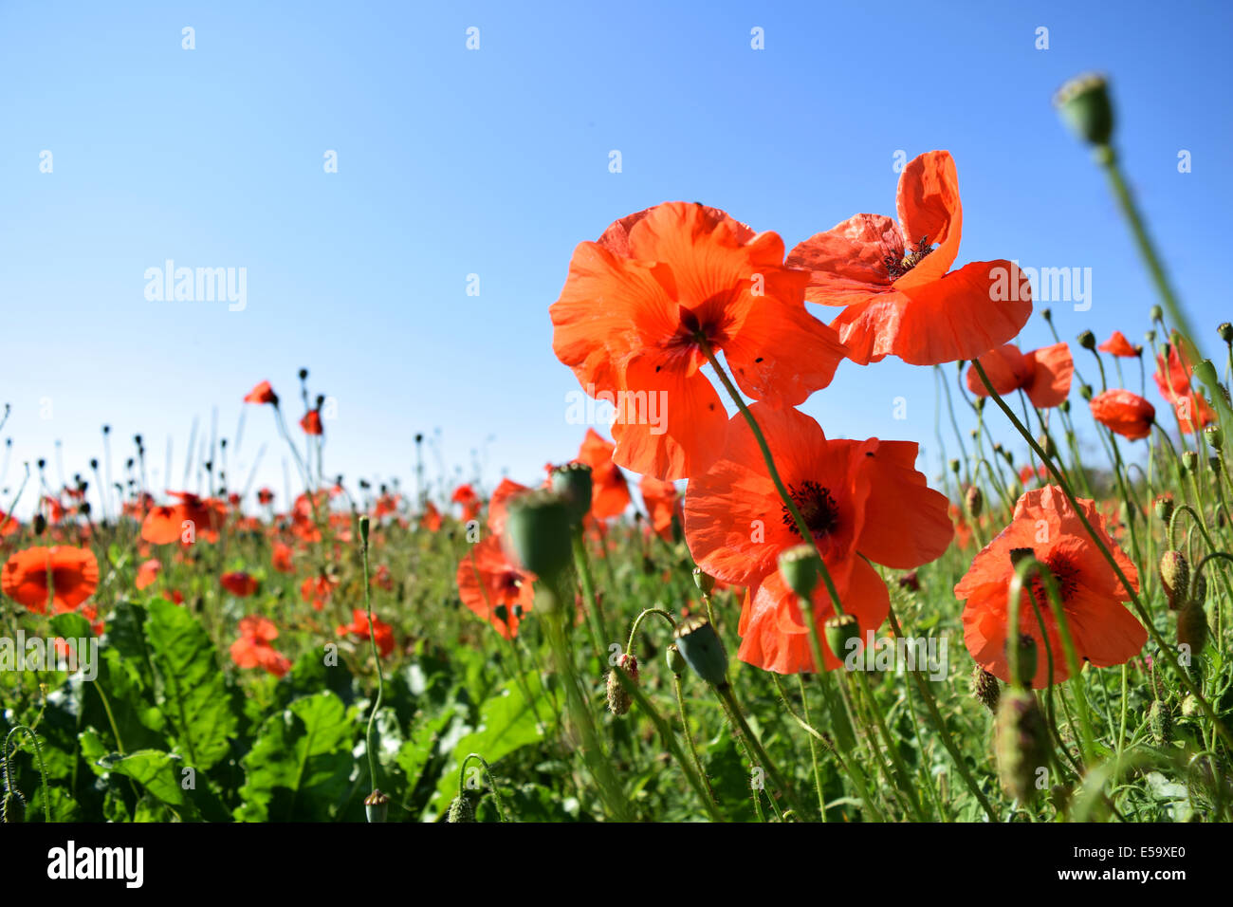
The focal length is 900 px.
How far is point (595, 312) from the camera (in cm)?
23.9
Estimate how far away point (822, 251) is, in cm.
25.8
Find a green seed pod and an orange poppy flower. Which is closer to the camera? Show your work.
Green seed pod: pixel (1020, 743), depth ≈ 14.7 cm
Orange poppy flower: pixel (667, 326), depth ≈ 24.2 cm
Compare the depths: 14.7 < 24.2
Closer: green seed pod
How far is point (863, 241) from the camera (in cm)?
26.5
